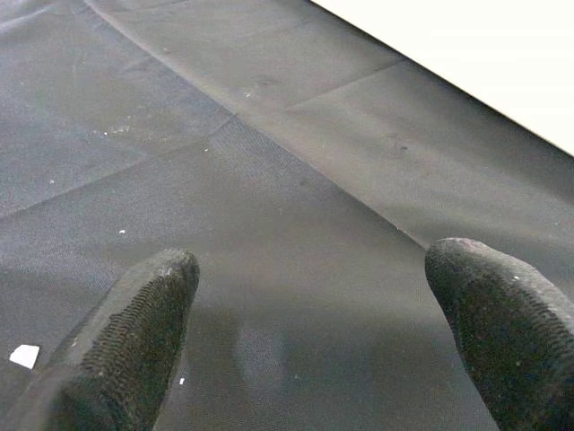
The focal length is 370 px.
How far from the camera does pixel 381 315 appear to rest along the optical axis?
0.425ft

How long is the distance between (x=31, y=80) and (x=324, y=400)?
26.1 centimetres

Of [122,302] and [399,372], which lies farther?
[399,372]

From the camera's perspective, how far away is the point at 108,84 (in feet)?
0.773

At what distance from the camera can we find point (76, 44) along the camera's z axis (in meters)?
0.273

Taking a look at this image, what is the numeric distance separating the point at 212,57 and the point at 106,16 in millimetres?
123

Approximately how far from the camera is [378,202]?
17.1 cm

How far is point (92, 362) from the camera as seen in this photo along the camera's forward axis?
0.059 meters

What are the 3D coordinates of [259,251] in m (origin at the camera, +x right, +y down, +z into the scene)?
(-0.012, 0.015, 0.150)

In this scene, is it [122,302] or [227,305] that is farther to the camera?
[227,305]

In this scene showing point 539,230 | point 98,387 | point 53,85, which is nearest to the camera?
point 98,387

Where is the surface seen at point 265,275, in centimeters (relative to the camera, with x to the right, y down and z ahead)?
(-0.9, 2.3, 14.2)

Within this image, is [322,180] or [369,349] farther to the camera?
[322,180]

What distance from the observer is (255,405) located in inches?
4.31

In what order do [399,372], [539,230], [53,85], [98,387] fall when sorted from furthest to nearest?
[53,85]
[539,230]
[399,372]
[98,387]

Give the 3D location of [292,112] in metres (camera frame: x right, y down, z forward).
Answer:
(0.002, -0.062, 0.220)

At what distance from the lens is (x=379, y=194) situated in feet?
0.570

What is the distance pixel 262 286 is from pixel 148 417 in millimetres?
73

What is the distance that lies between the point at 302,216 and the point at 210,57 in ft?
0.545

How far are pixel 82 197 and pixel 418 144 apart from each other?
0.173 meters

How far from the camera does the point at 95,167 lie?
0.594ft

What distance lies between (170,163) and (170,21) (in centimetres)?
18.9

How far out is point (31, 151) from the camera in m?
0.188
